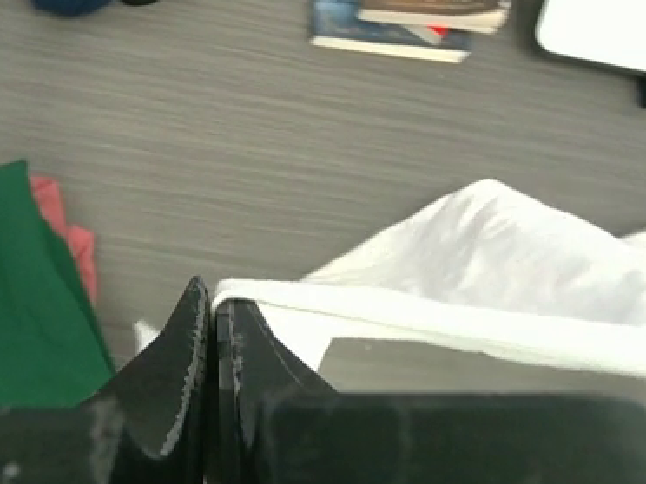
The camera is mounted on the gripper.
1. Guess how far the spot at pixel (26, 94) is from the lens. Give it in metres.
It's 0.544 meters away.
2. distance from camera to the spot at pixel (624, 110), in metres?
Around 0.695 meters.
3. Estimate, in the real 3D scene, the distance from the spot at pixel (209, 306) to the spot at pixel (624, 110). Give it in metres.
Somewhere around 0.665 meters.
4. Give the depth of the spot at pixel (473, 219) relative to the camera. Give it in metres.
0.611 meters, roughly.
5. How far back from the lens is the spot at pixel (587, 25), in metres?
I'd say 0.655 meters.
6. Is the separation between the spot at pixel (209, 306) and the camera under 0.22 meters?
Yes
